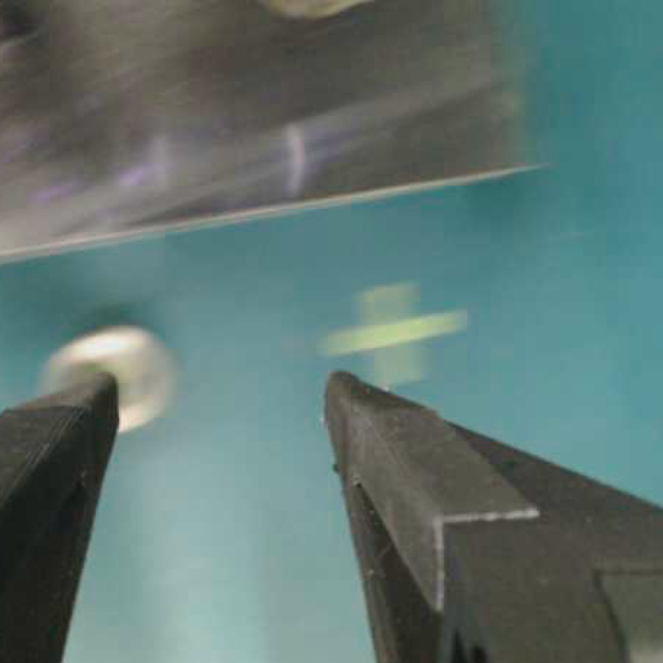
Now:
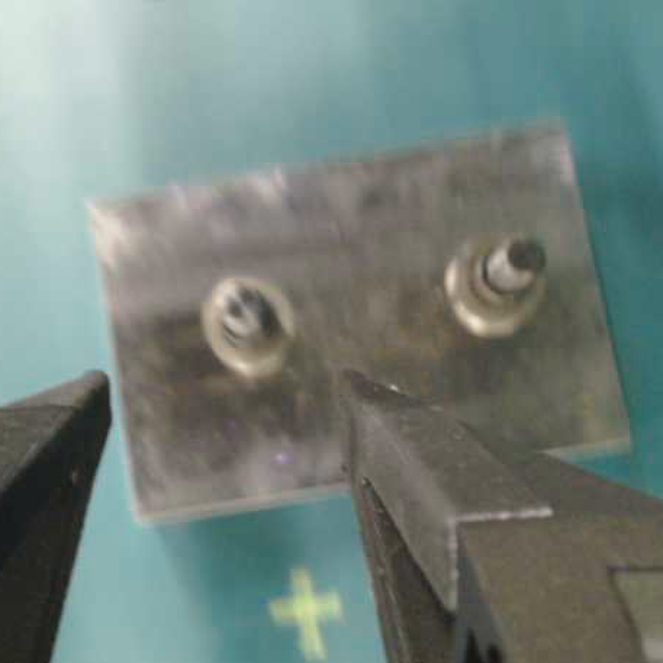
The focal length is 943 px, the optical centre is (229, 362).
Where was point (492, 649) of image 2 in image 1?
on the gripper
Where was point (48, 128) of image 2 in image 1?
out of view
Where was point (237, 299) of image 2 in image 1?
out of view
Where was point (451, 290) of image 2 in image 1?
out of view
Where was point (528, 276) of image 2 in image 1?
out of view
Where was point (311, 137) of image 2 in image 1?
out of view
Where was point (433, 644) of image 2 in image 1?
on the gripper
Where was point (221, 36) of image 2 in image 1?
out of view
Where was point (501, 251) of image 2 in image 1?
out of view
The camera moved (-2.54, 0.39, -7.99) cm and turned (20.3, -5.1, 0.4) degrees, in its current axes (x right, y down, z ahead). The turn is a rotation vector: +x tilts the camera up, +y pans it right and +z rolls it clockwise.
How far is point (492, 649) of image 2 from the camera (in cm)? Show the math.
Match in image 1: it moves with the camera, so can't triangulate
Depth ≈ 8.4 cm
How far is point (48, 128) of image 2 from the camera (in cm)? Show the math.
Match in image 1: out of view, so can't triangulate
Depth ≈ 33.1 cm
